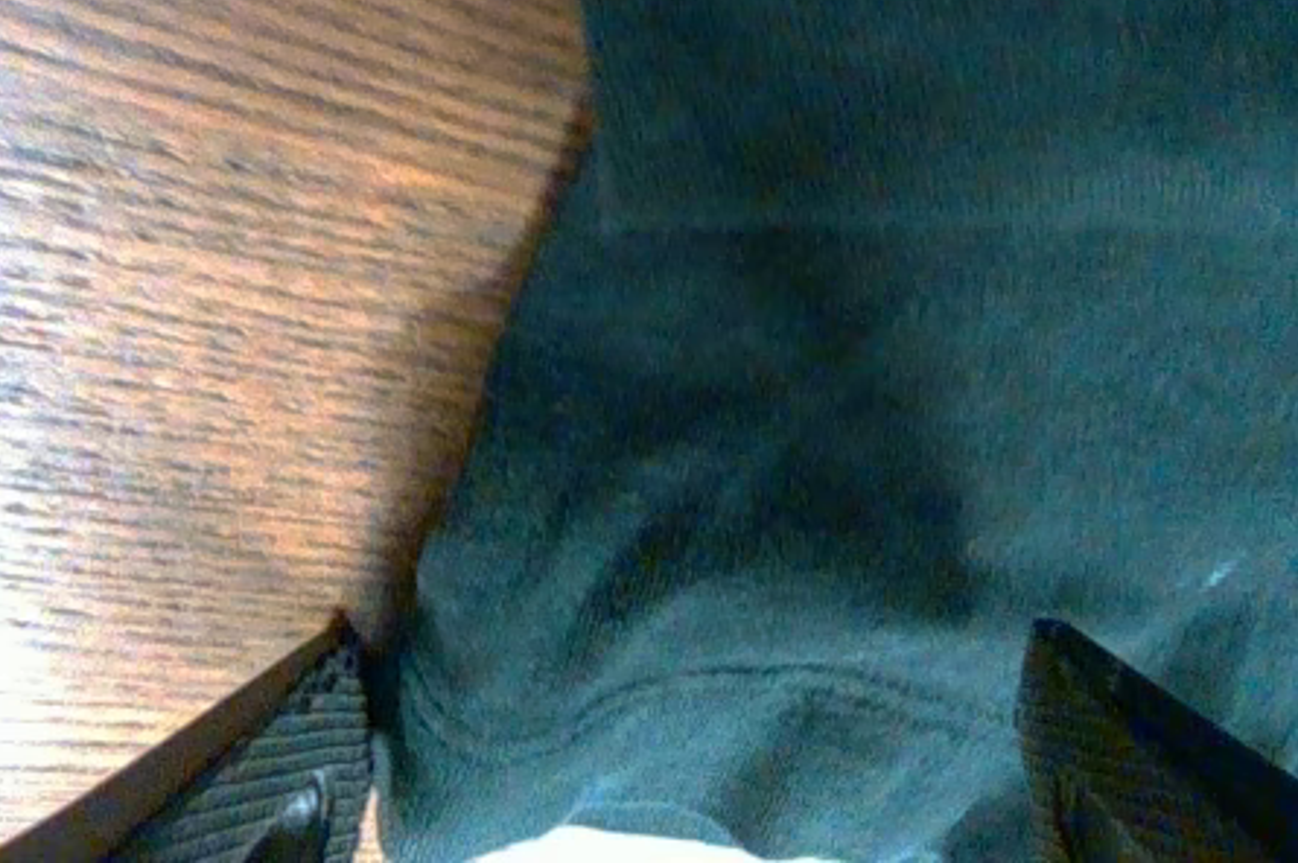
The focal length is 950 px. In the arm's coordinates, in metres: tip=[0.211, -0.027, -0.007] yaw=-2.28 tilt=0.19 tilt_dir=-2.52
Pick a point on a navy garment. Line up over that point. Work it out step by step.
Navy garment: at (1077, 298)
Going straight down, the gripper lands at: (683, 636)
Gap right in the image ≈ 0.040 m
Gap up in the image ≈ 0.035 m
Image right, in the arm's axes = (cos(yaw), sin(yaw)) = (cos(-2.28), sin(-2.28)) = (-0.651, -0.759)
Image up, in the arm's axes = (-sin(yaw), cos(yaw)) = (0.759, -0.651)
Move = gap right × image right + gap up × image up = 0.040 × (-0.651, -0.759) + 0.035 × (0.759, -0.651) = (0.001, -0.053) m
New position = tip + move = (0.211, -0.027) + (0.001, -0.053) = (0.212, -0.080) m
Length of the move = √(0.001² + (-0.053)²) = 0.053 m
Already lined up (within 0.02 m)? 0.053 ≥ 0.02, so no
